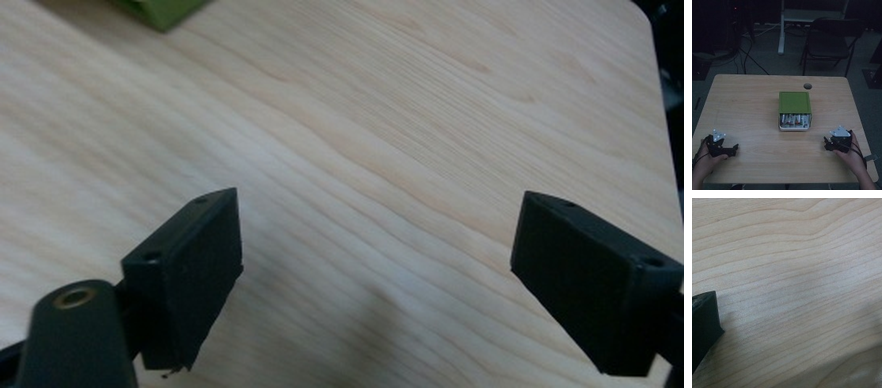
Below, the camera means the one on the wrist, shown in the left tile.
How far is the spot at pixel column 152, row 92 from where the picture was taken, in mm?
Its depth is about 131 millimetres.

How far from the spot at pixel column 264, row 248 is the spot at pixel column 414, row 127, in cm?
9.2 centimetres or so.

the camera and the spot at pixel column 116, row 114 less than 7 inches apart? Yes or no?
Yes.

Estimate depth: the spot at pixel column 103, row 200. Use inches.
The spot at pixel column 103, row 200 sits about 4.3 inches away.

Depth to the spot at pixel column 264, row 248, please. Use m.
0.118 metres or so.

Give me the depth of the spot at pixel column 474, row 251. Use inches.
It's about 5.7 inches away.

